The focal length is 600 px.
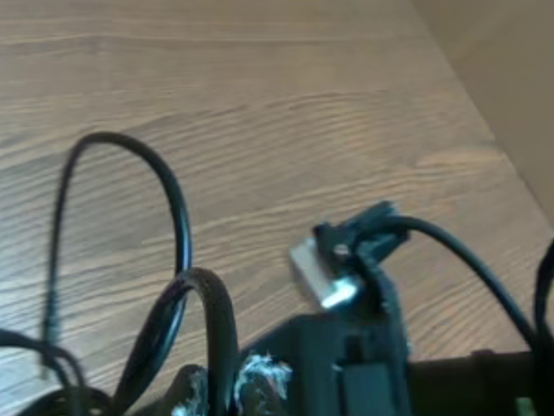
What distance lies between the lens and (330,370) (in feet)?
0.677

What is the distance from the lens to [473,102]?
1.025 m

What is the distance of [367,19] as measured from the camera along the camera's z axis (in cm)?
93.8

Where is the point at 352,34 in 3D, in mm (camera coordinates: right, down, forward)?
(110, -259, 891)

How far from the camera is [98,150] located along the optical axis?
1.751ft

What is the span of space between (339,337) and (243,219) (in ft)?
1.281

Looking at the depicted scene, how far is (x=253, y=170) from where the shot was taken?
0.639 m

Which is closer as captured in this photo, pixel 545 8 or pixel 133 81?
pixel 133 81

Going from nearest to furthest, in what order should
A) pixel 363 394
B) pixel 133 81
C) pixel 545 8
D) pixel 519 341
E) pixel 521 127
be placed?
pixel 363 394, pixel 133 81, pixel 519 341, pixel 545 8, pixel 521 127

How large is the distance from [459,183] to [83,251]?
0.579 meters

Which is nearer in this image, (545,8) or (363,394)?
(363,394)

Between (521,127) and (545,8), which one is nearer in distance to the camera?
(545,8)

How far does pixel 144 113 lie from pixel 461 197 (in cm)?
48.3

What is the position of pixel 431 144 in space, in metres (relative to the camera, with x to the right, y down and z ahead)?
(0.221, -0.092, 0.880)

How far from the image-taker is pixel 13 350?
0.417 metres

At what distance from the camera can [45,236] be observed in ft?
1.532

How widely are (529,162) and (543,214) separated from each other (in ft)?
0.280

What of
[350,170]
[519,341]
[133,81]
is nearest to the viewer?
[133,81]

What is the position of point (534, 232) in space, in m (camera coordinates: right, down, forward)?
(0.390, 0.037, 0.943)

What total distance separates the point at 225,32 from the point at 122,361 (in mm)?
423

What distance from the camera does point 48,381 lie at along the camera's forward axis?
0.422 meters

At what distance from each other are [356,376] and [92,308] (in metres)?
0.313

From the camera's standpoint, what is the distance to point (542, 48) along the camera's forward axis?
939mm
